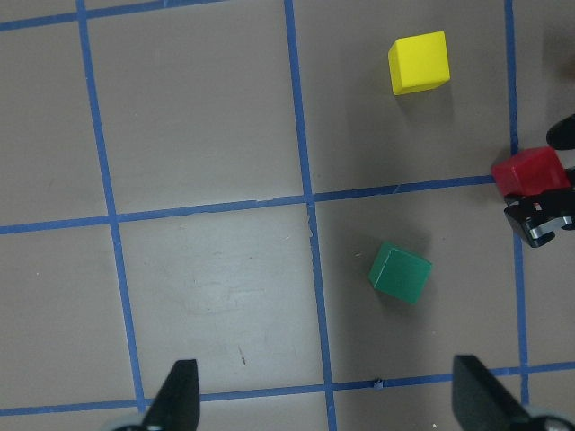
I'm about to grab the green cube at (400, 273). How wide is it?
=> 5.7 centimetres
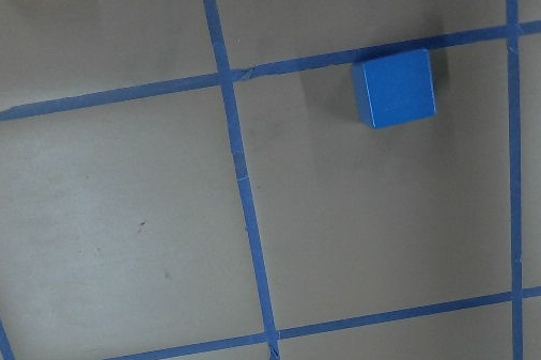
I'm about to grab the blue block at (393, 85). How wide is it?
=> 5.8 centimetres
